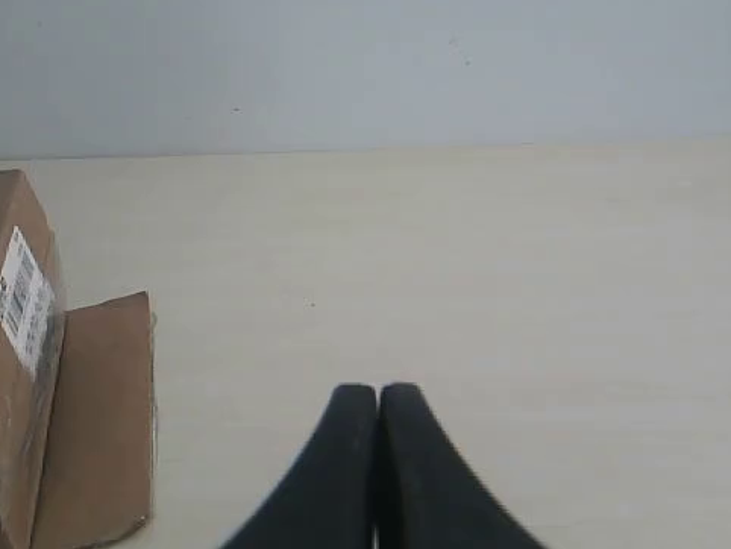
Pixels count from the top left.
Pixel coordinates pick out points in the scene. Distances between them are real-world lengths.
distance the spot at (x=705, y=73) and the spot at (x=660, y=112)
Answer:
50 mm
Please report the distance between the lens and the spot at (x=705, y=73).
Answer:
660 mm
Give me the range from the camera to the spot at (x=525, y=290).
Answer:
496 mm
Please estimate how far the spot at (x=17, y=108) lies from the spot at (x=525, y=290).
Answer:
480 mm
Would you say the spot at (x=345, y=279) or the spot at (x=17, y=108) is farther from the camera?
Answer:
The spot at (x=17, y=108)
what is distance of the spot at (x=660, y=112) to the camera
Answer:
682 mm
